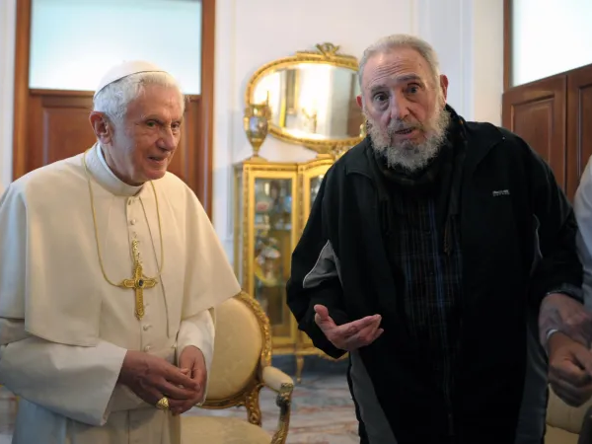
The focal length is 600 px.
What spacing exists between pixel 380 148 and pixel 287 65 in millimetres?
4127

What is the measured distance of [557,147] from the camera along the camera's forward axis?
4.60 m

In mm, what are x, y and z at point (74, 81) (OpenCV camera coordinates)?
(-1979, -1256, 5336)

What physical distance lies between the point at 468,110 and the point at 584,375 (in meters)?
4.45

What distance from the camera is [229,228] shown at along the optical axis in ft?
17.9

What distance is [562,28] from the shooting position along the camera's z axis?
15.5 ft

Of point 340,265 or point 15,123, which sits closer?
point 340,265

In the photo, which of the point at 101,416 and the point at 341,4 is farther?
the point at 341,4

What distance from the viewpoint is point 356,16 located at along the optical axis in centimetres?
577

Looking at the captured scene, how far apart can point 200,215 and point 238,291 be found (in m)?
0.29

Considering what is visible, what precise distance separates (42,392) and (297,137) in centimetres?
431

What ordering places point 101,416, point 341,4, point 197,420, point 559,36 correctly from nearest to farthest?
point 101,416, point 197,420, point 559,36, point 341,4

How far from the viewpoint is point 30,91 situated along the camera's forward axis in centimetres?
521

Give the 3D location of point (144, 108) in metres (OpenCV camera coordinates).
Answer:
(-0.43, -0.32, 1.68)

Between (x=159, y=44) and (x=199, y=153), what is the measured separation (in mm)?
1066

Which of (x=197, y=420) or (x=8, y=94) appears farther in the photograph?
(x=8, y=94)

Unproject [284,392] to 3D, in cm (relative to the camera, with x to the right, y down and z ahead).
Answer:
(-4, 67, 236)

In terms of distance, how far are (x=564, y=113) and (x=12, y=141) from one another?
14.7 feet

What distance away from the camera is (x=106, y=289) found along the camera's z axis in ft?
5.56

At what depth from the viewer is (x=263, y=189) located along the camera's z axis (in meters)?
5.17

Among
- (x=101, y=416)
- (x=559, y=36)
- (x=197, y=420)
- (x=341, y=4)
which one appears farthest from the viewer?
(x=341, y=4)

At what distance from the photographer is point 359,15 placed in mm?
5778

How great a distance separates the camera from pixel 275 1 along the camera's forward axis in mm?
5599
